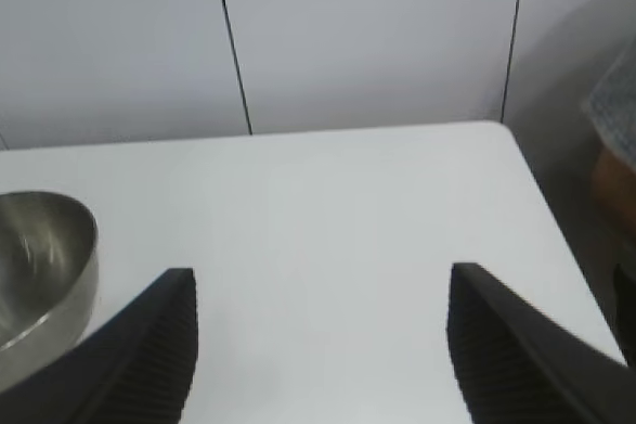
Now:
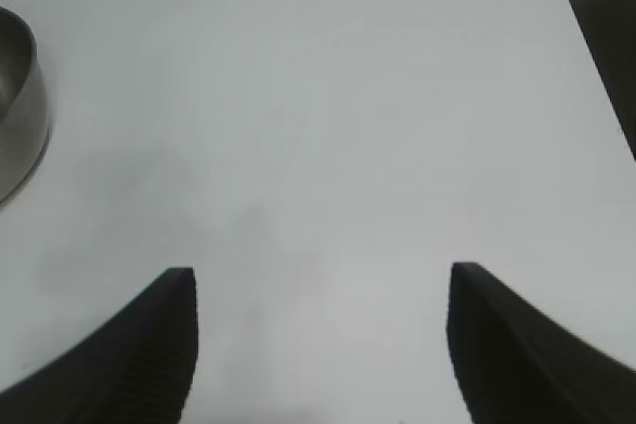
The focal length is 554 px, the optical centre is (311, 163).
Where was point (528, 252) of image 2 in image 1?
hidden
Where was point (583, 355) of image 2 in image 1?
on the gripper
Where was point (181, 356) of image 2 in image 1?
on the gripper
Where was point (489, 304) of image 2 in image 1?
on the gripper
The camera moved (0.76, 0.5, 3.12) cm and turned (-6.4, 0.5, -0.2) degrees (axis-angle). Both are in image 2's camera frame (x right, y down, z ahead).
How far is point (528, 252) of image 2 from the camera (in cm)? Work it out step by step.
Same point in image 1: hidden, so can't triangulate
Depth by eye ≈ 38.5 cm
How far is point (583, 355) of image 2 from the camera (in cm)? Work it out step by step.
Same point in image 1: it moves with the camera, so can't triangulate
Depth by eye ≈ 8.2 cm
